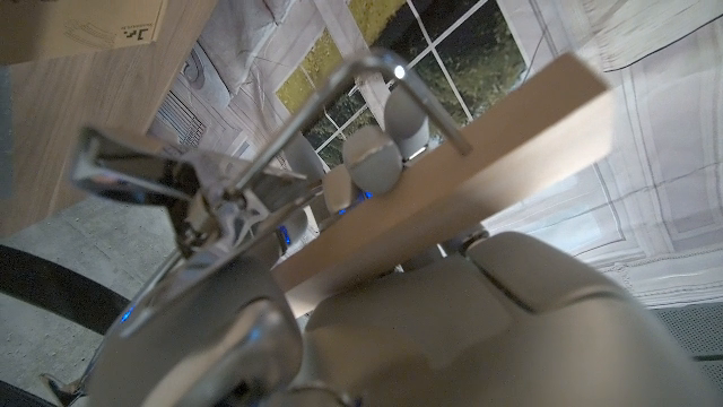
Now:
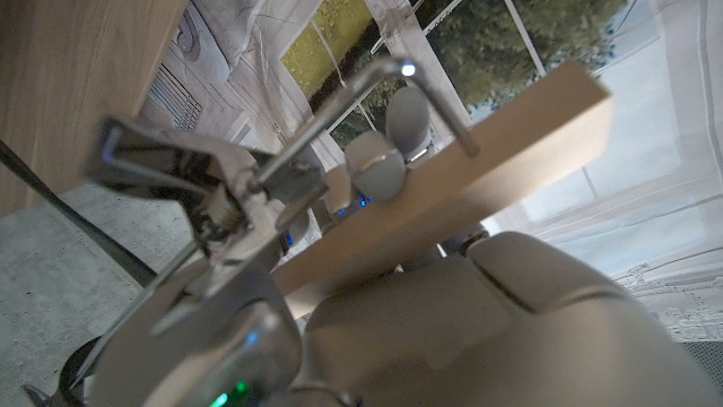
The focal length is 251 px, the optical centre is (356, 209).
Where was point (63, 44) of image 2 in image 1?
[97, 89]
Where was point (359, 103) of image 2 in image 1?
[341, 131]
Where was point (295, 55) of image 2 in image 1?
[287, 90]
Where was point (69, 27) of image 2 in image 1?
[104, 77]
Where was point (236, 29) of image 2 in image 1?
[236, 66]
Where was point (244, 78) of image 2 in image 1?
[244, 104]
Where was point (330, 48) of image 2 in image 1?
[316, 87]
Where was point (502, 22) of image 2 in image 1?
[441, 83]
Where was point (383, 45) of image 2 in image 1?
[357, 91]
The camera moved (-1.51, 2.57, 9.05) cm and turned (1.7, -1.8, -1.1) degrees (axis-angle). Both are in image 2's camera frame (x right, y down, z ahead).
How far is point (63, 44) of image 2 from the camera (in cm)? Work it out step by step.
Same point in image 1: (97, 89)
Lens distortion: small, but non-square pixels can throw off triangulation
Estimated depth ~ 32.6 cm
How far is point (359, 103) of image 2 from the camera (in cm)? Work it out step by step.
Same point in image 1: (341, 131)
Lens distortion: small, but non-square pixels can throw off triangulation
Estimated depth ~ 36.3 cm
